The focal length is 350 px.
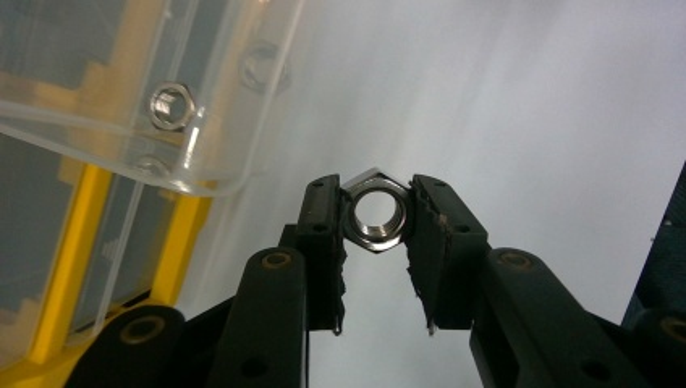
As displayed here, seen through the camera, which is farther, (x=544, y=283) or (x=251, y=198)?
(x=251, y=198)

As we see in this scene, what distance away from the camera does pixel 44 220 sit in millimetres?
157

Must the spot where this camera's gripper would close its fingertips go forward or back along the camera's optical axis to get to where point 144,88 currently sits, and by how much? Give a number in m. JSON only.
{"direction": "forward", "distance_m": 0.060}

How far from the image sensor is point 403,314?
10.90 inches

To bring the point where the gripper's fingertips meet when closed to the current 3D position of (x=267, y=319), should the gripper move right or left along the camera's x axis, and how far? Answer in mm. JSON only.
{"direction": "left", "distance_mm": 22}

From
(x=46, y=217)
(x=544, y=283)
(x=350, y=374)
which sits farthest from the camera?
(x=350, y=374)

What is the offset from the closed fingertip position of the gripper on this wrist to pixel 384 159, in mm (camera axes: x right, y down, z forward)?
(22, -35, 160)

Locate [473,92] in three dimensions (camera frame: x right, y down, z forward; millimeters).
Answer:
(99, -77, 266)

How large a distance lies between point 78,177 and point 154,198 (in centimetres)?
7.2

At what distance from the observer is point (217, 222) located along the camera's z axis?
286 millimetres

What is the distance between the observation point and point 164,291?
0.878 ft

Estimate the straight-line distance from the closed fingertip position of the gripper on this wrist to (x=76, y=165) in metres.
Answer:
0.14

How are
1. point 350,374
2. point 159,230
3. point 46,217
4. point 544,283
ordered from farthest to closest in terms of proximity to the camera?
point 350,374 → point 159,230 → point 46,217 → point 544,283

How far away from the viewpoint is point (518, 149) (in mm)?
265

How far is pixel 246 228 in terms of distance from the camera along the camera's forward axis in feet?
0.93

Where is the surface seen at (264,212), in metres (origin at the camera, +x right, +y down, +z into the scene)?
(-0.063, 0.015, 0.283)

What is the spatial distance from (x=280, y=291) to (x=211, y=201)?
0.791ft

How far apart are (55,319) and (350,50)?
24.9 centimetres

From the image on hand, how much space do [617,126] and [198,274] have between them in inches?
13.59

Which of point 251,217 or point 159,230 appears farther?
point 251,217

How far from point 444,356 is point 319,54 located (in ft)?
0.84

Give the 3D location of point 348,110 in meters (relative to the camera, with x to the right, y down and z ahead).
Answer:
(0.004, -0.065, 0.274)

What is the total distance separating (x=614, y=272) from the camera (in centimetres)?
26.3

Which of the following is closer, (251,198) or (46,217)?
(46,217)

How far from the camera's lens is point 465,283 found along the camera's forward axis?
7.8 centimetres

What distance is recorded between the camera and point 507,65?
0.26m

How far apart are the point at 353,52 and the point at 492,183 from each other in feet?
0.48
